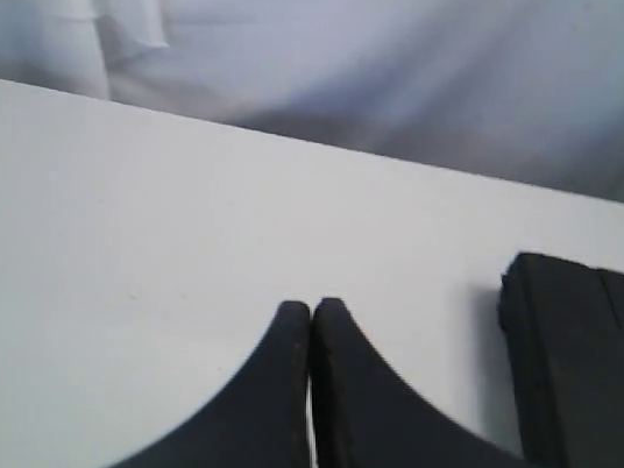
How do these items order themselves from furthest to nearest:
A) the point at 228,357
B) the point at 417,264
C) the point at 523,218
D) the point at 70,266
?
the point at 523,218 → the point at 417,264 → the point at 70,266 → the point at 228,357

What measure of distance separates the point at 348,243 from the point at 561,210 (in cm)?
27.6

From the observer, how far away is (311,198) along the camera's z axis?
0.626m

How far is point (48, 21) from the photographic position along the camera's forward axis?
0.746 meters

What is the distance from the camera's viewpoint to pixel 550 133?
86.4 centimetres

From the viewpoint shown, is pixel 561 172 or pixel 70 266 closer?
pixel 70 266

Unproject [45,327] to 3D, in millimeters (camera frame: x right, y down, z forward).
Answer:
(-209, 73, 456)

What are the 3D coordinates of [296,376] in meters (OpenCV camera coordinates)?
(-0.002, 0.021, 0.085)

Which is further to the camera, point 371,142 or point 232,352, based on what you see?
point 371,142

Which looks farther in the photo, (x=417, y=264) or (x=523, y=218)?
(x=523, y=218)

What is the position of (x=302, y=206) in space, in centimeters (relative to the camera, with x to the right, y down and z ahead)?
(-1.1, -2.9, 61.1)

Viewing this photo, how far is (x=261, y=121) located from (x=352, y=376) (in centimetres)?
80.8

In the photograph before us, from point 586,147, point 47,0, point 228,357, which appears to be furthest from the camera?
point 586,147

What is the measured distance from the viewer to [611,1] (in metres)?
0.740

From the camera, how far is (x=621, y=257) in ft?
2.057

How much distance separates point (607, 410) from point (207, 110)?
0.664m

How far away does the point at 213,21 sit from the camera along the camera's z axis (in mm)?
784

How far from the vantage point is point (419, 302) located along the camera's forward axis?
1.751 ft

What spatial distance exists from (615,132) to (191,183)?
63.6 cm

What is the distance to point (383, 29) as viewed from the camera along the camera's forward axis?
30.31 inches

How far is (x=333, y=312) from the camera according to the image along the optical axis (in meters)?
0.110

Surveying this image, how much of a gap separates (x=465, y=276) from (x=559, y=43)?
0.409m

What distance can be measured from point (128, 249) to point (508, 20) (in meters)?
0.572
